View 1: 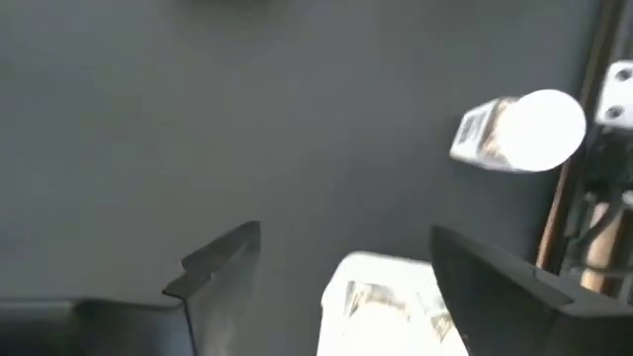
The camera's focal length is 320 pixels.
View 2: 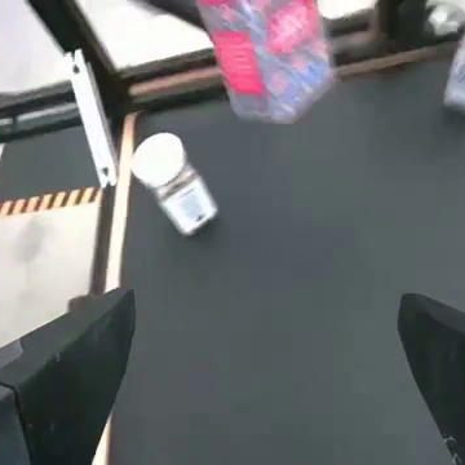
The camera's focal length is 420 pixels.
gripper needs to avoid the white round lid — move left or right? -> Right.
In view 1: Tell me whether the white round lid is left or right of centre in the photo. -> Right.
